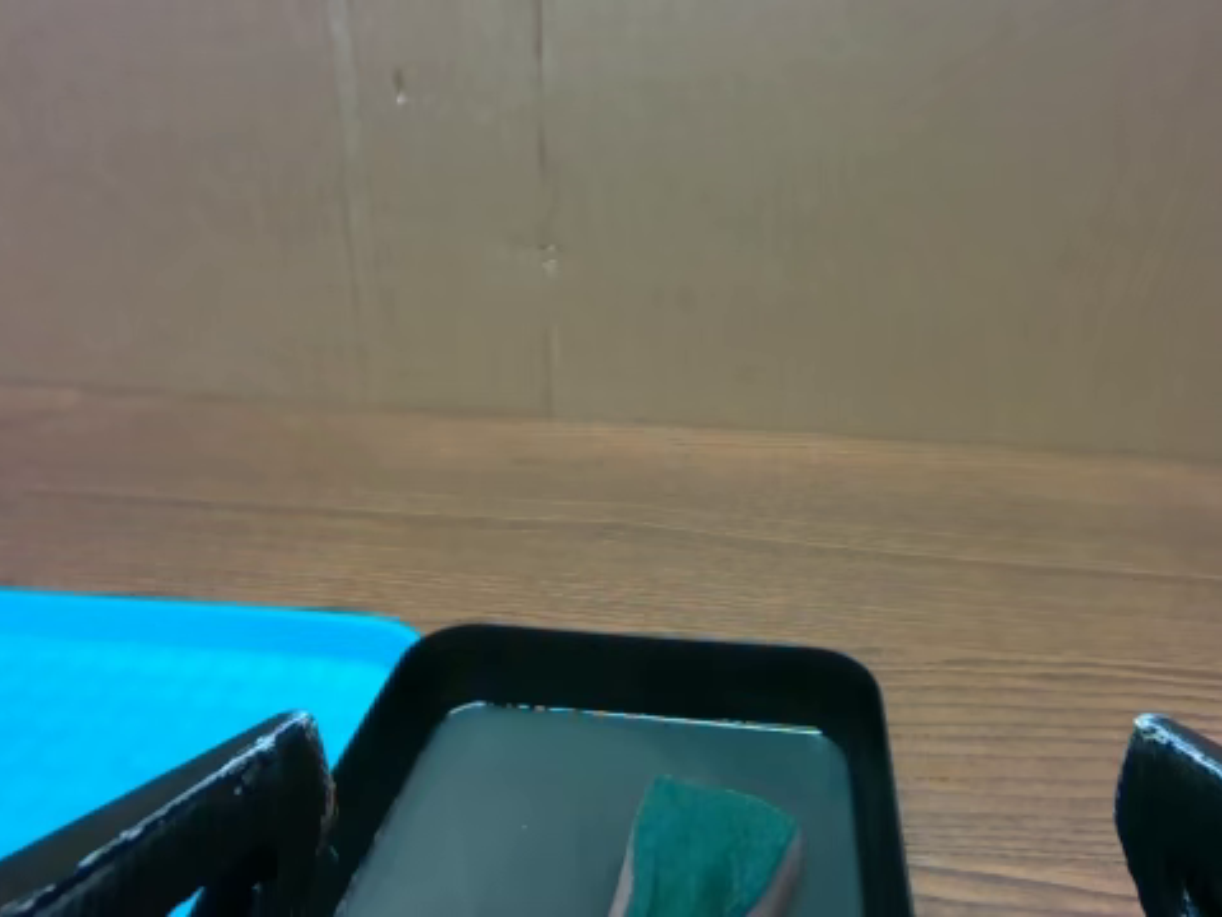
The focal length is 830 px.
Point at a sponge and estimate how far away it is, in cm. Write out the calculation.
Position in the image: (716, 844)
Edge pixels: (629, 844), (796, 879)
Size in the image = √((796 - 629)² + (879 - 844)²) = 171 px
True size ≈ 5.6 cm
Depth = focal length · true size / size in the image = 830 · 5.6 / 171 = 27.2 cm
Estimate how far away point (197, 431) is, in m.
0.602
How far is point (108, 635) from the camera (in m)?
0.387
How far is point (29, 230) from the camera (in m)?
0.622
